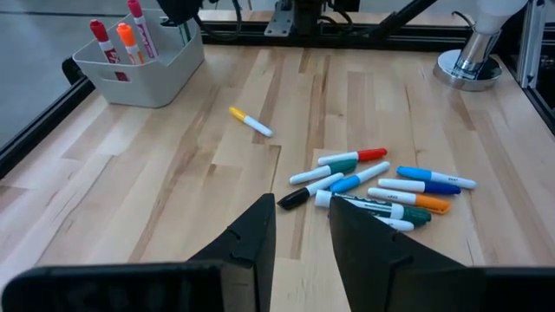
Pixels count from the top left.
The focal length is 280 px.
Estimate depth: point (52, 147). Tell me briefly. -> Point (52, 147) is at a depth of 405 mm.
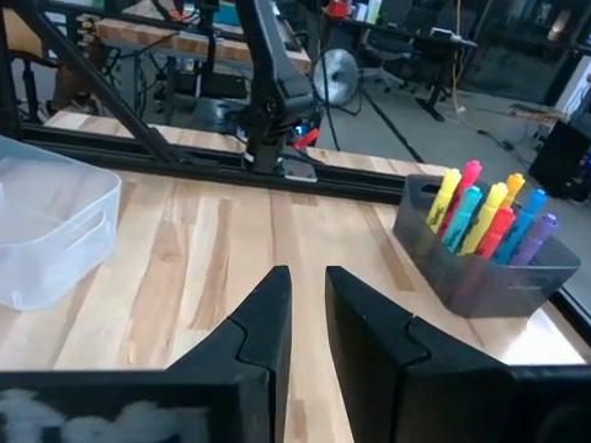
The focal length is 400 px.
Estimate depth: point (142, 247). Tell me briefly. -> Point (142, 247) is at a depth of 439 mm.
